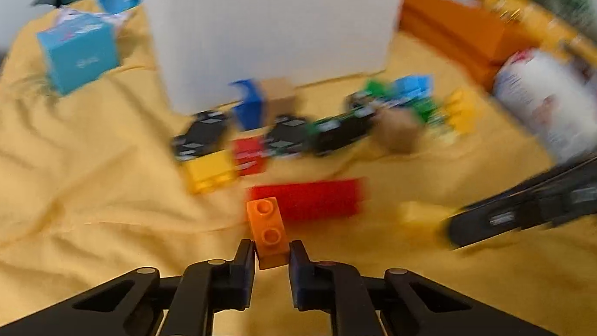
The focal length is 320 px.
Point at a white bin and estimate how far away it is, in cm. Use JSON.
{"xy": [271, 15], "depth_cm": 23.3}
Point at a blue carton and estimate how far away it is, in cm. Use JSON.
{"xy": [78, 59], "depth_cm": 28.4}
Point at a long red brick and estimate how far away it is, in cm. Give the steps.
Position in the image: (310, 199)
Edge pixels: (305, 182), (308, 222)
Size in pixels = √((308 − 305)² + (222 − 182)²) = 40 px
Real size ≈ 2.4 cm
Distance = focal length × real size / size in pixels = 320 × 2.4 / 40 = 19.2 cm
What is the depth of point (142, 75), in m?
0.311
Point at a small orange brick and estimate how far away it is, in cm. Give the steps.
Position in the image: (267, 227)
Edge pixels: (259, 199), (277, 267)
Size in pixels = √((277 − 259)² + (267 − 199)²) = 70 px
Real size ≈ 3.3 cm
Distance = focal length × real size / size in pixels = 320 × 3.3 / 70 = 15.1 cm
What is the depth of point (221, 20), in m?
0.219
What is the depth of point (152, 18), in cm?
20.1
